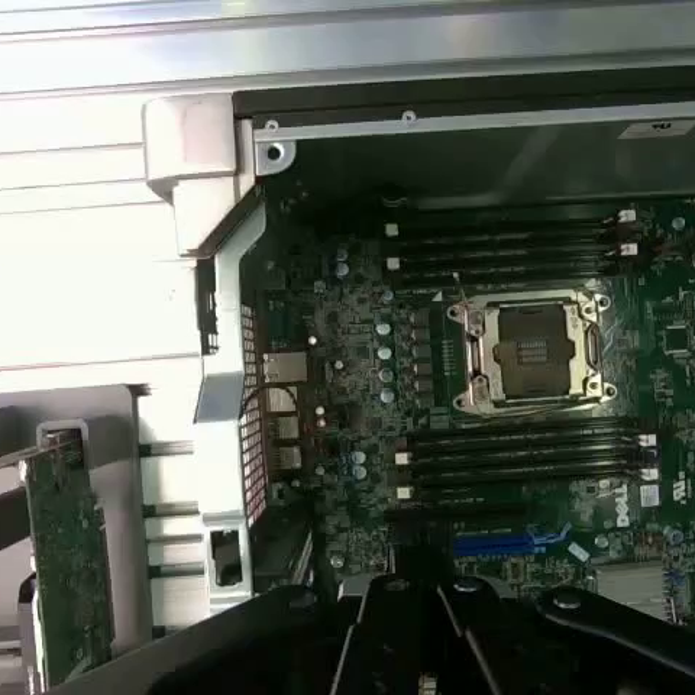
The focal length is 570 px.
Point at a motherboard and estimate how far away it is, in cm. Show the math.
Pixel: (517, 390)
Endpoints: (501, 211), (510, 586)
Size in the image = √((510 − 501)² + (586 − 211)²) = 375 px
Real size ≈ 23.4 cm
Depth = focal length × real size ÷ size in the image = 570 × 23.4 ÷ 375 = 35.6 cm
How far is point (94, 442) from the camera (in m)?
0.334
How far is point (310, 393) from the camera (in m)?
0.355
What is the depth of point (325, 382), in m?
0.355
